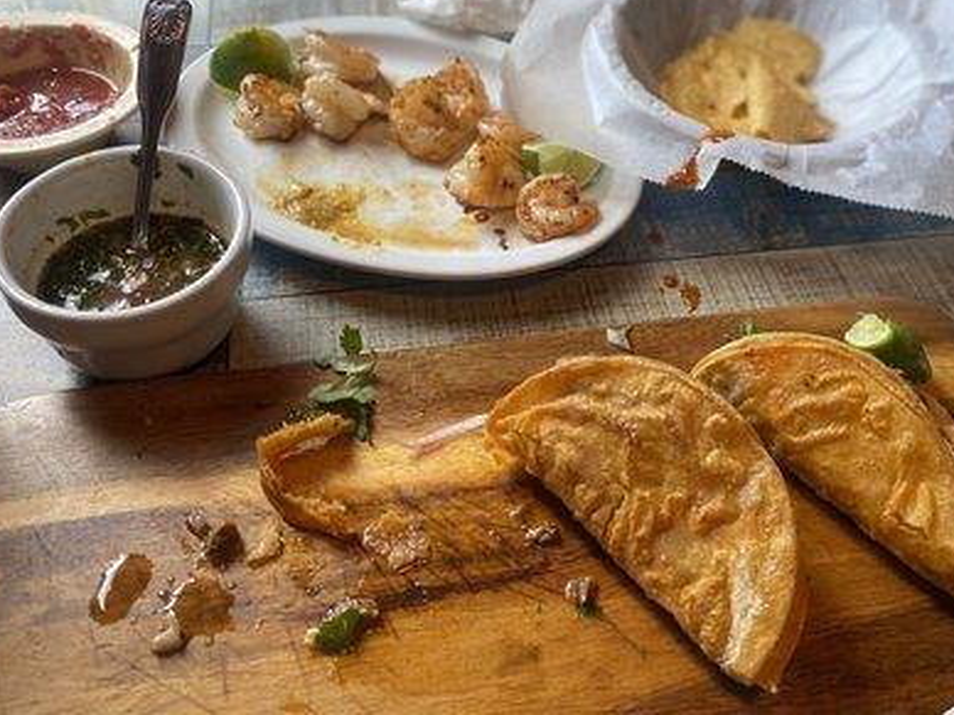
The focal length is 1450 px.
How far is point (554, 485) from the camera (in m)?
0.566
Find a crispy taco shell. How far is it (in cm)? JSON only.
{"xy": [670, 500], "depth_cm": 56.0}
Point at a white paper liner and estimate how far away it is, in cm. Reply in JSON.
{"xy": [861, 77], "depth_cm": 81.1}
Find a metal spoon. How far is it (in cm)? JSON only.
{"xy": [156, 94], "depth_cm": 61.7}
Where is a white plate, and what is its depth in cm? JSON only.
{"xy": [384, 168], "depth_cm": 70.2}
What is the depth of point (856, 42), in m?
0.819
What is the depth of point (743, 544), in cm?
54.9
